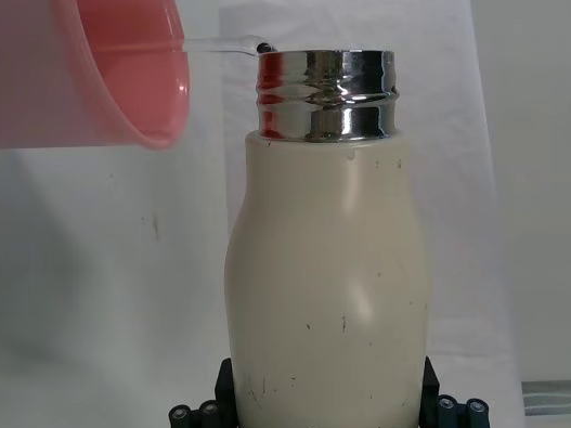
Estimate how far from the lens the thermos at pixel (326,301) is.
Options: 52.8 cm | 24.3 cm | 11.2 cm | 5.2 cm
11.2 cm

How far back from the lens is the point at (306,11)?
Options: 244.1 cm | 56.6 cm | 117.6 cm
56.6 cm

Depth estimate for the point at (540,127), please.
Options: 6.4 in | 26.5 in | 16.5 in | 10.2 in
26.5 in

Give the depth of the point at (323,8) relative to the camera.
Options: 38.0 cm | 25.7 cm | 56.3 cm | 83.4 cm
56.3 cm

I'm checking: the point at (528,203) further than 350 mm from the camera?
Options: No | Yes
Yes

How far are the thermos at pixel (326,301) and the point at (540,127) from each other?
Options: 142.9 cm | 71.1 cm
71.1 cm

